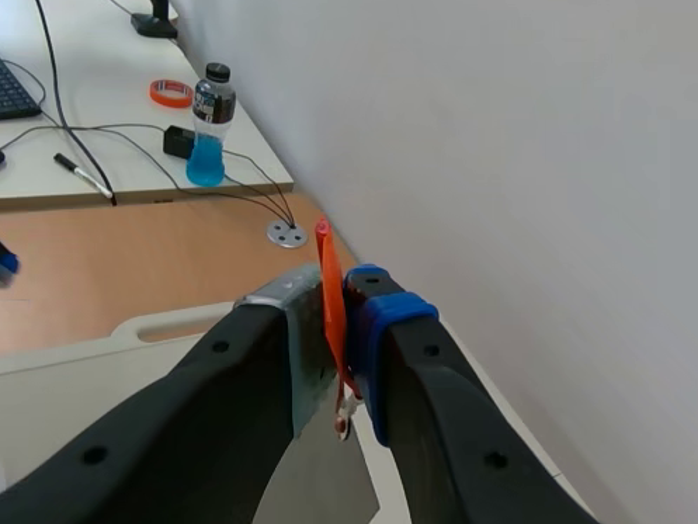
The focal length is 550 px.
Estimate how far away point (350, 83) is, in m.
0.941
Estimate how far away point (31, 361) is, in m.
0.435
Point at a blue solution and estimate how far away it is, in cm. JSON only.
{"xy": [205, 163], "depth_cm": 99.0}
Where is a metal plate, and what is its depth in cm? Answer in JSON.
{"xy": [280, 233], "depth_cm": 98.8}
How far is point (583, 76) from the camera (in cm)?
60.0
